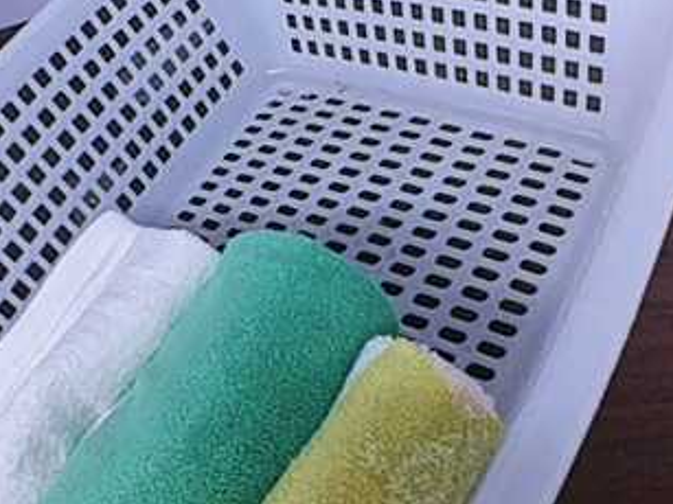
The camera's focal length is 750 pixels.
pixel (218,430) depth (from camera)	19.5 cm
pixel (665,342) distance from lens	24.8 cm
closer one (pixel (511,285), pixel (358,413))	pixel (358,413)
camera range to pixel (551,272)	27.3 cm
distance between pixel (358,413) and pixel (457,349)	8.6 cm
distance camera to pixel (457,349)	26.4 cm
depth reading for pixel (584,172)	29.6 cm
